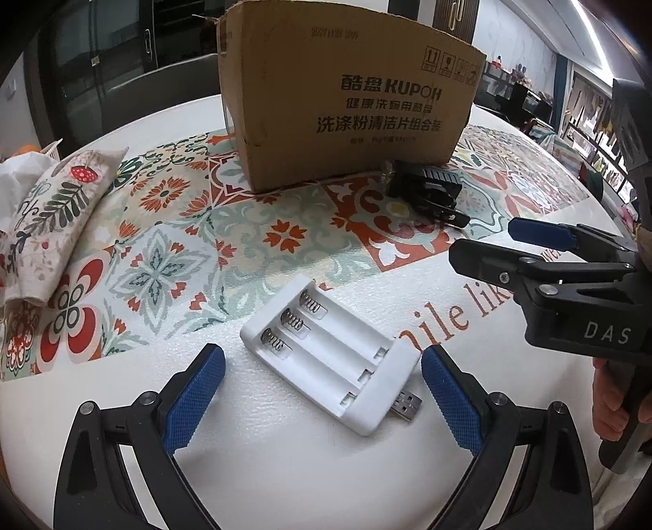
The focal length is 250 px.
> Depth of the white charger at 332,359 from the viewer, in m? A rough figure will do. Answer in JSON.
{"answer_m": 0.11}
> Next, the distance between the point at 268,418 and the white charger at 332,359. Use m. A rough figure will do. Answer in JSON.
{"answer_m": 0.04}
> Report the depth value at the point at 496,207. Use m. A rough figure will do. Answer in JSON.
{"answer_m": 0.21}
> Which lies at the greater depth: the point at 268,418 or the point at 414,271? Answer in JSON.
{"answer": "point at 414,271"}
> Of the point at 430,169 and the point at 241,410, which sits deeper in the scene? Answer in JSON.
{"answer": "point at 430,169"}
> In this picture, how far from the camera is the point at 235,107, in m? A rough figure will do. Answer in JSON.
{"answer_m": 0.14}
